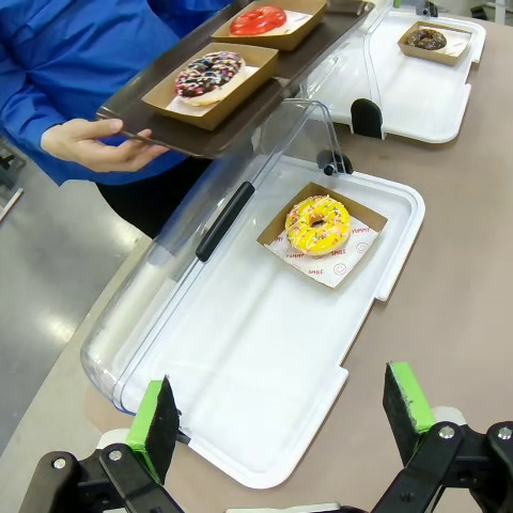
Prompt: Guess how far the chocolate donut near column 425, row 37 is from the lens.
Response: roughly 69.8cm

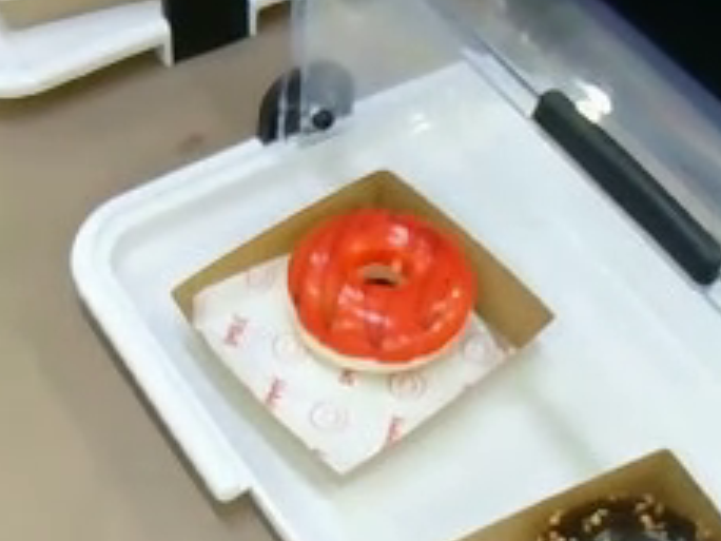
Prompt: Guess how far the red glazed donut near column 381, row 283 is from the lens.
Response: roughly 55.5cm

